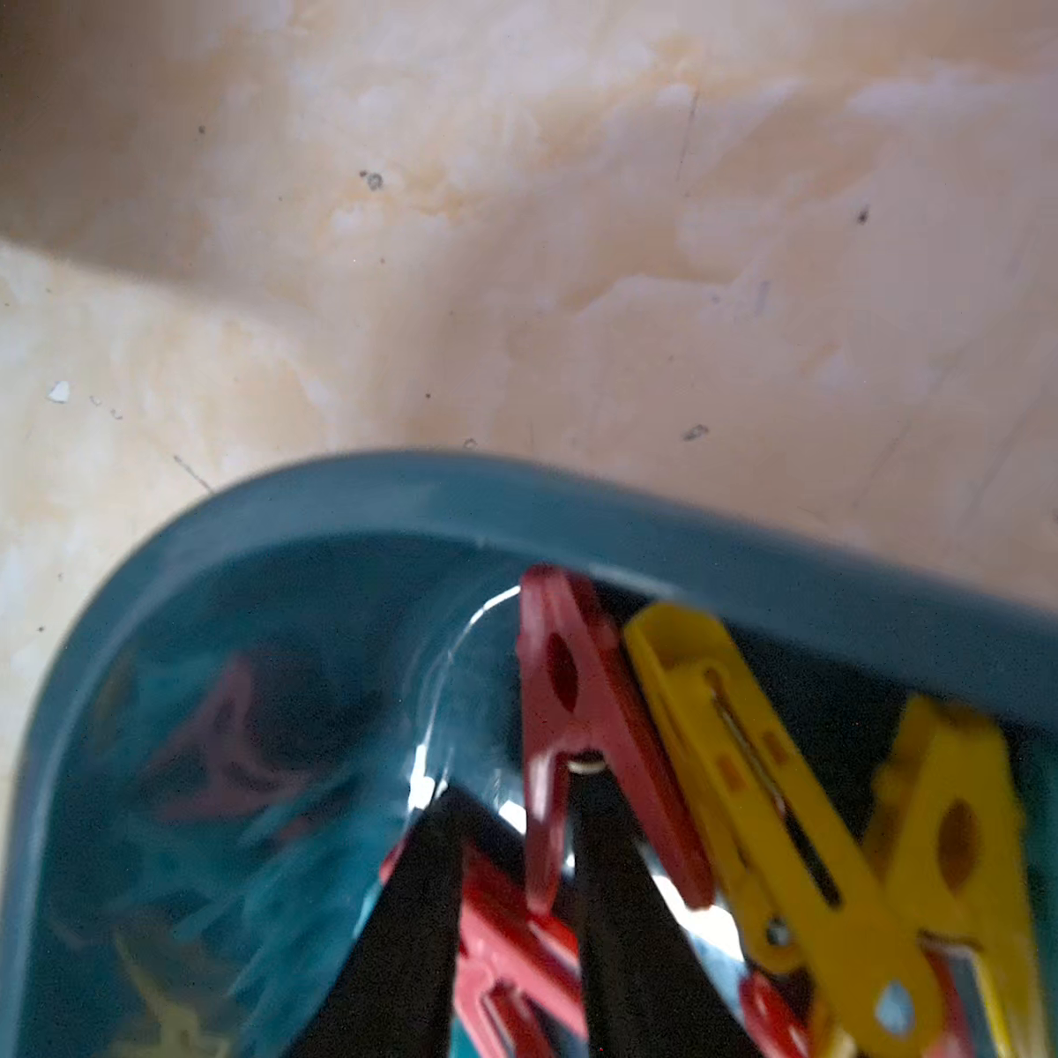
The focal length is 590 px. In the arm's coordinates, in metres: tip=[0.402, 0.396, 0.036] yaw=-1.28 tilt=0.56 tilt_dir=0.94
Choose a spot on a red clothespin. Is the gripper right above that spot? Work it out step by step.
Red clothespin: pixel (565, 678)
Where the gripper would land: (548, 843)
Error right in the picture ≈ 0.003 m
Error up in the picture ≈ 0.027 m
Picture right, in the arm's axes = (cos(yaw), sin(yaw)) = (cos(-1.28), sin(-1.28)) = (0.287, -0.958)
Picture up, in the arm's axes = (-sin(yaw), cos(yaw)) = (0.958, 0.287)
Move = error right · picture right + error up · picture up = 0.003 · (0.287, -0.958) + 0.027 · (0.958, 0.287) = (0.027, 0.005) m
Goal = tip + move = (0.402, 0.396) + (0.027, 0.005) = (0.429, 0.401) m
Distance to move = √(0.027² + 0.005²) = 0.027 m
Lined up (within 0.02 m)? 0.027 ≥ 0.02, so no
